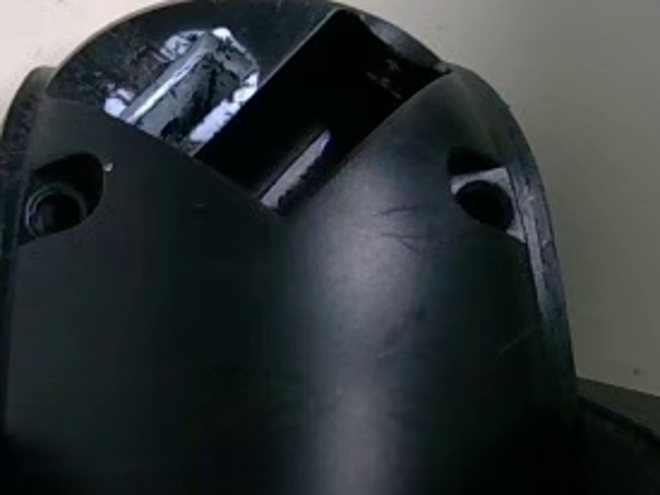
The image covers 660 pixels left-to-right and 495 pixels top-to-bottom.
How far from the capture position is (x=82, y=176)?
0.296 feet

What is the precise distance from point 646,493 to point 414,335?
0.023m

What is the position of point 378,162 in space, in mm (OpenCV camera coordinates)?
(4, -8, 92)

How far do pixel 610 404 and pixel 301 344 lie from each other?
0.028 meters

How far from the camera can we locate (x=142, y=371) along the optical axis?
81mm

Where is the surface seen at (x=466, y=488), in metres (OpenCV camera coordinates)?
(0.011, 0.020, 0.082)

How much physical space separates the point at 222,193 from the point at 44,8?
56mm

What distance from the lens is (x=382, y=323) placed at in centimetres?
8.6

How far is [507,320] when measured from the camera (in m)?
0.089

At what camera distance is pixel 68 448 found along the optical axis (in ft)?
0.255

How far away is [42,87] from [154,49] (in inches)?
0.49

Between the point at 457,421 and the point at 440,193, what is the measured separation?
0.022 metres

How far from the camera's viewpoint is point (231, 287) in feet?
0.276

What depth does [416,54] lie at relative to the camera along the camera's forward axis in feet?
0.346

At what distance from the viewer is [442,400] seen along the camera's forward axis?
0.084 meters

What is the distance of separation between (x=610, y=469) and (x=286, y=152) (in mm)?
42

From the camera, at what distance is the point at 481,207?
0.098 meters

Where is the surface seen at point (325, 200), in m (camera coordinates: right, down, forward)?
(-0.001, -0.004, 0.089)
